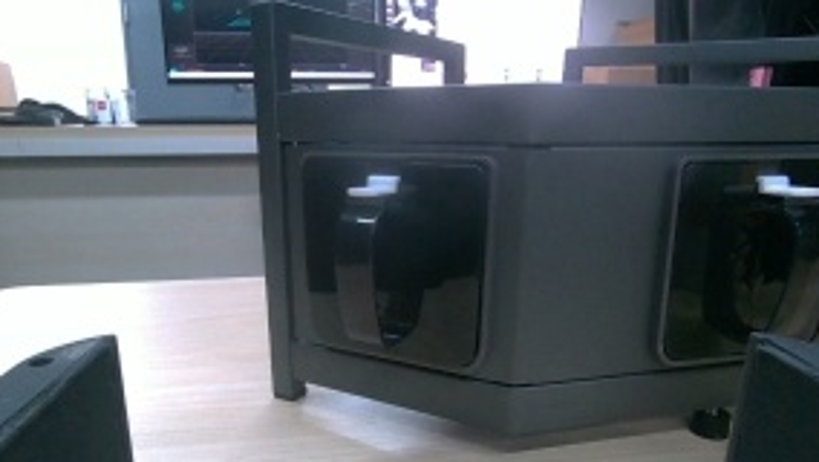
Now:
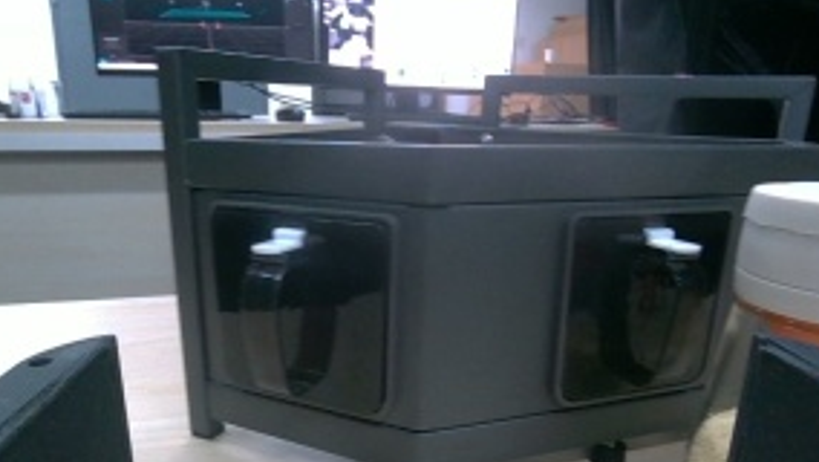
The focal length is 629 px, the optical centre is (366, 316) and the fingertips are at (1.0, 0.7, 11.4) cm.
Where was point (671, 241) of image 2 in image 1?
[788, 187]
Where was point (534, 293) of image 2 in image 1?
[636, 242]
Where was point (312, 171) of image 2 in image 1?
[407, 116]
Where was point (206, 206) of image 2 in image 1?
[297, 159]
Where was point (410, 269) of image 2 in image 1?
[509, 213]
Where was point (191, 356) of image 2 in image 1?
[276, 314]
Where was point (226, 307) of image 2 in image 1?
[314, 263]
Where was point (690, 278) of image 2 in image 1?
[810, 225]
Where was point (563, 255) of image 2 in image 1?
[669, 202]
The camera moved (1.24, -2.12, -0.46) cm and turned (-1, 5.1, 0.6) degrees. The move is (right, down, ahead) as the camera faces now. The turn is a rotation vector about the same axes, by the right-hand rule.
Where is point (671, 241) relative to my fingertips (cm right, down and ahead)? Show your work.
Same point in image 1: (788, 187)
Lens distortion: small
Corrected for the turn = (788, 187) rotated by (1, -5.1, -0.6) degrees = (711, 179)
Parallax in y = 179 - 241 = -62 px
Pixels from centre = 179 - 316 = -137 px
Depth = (focal length × move down - pixels from centre × move ahead) / parallax = (629 × (-2.12) - (-137) × (-0.46)) / (-62) = (-1333.48 - 63.02) / (-62) = -1396.5 / (-62) = 22.5 cm
Right of the camera = (x - centre x) × depth / focal length = (671 - 366) × 22.5 / 629 = 10.9 cm
Down from the camera = (y - centre y) × depth / focal length = (241 - 316) × 22.5 / 629 = -2.7 cm
From the fingertips = (right, down, depth) - fingertips = (10.9, -2.7, 22.5) - (1.0, 0.7, 11.4) = (9.9, -3.4, 11.1) cm
If I closed now, would that point be between the fingertips? no
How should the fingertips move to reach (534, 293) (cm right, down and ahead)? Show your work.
Same point in image 1: (636, 242)
Lens distortion: small
Corrected for the turn = (636, 242) rotated by (1, -5.1, -0.6) degrees = (572, 231)
Parallax in y = 231 - 293 = -62 px
Pixels from centre = 231 - 316 = -85 px
Depth = (focal length × move down - pixels from centre × move ahead) / parallax = (629 × (-2.12) - (-85) × (-0.46)) / (-62) = (-1333.48 - 39.1) / (-62) = -1372.58 / (-62) = 22.1 cm
Right of the camera = (x - centre x) × depth / focal length = (534 - 366) × 22.1 / 629 = 5.9 cm
Down from the camera = (y - centre y) × depth / focal length = (293 - 316) × 22.1 / 629 = -0.8 cm
From the fingertips = (right, down, depth) - fingertips = (5.9, -0.8, 22.1) - (1.0, 0.7, 11.4) = (4.9, -1.5, 10.7) cm
If I closed now, would that point be between the fingertips? no
